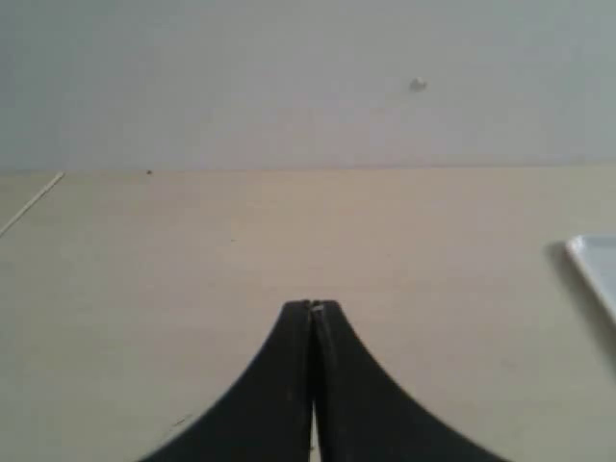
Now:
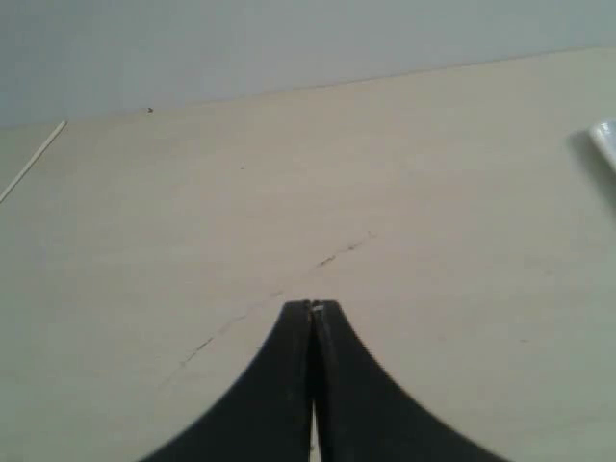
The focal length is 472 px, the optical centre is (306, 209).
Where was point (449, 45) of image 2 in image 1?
[438, 146]
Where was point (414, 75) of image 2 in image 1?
[404, 169]
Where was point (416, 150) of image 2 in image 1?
[402, 241]
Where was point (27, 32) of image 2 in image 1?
[43, 86]
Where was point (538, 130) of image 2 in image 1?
[517, 236]
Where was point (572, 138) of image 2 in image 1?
[549, 247]
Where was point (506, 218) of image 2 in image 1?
[485, 320]
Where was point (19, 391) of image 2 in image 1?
out of view
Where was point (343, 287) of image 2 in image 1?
hidden
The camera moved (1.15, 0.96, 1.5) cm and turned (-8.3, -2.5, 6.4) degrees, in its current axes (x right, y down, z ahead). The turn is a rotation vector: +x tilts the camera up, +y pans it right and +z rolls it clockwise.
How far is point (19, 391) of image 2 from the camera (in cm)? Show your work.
Same point in image 1: out of view, so can't triangulate
Estimated depth ≈ 32.0 cm
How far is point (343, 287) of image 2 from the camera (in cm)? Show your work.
Same point in image 1: hidden, so can't triangulate
Estimated depth ≈ 35.2 cm
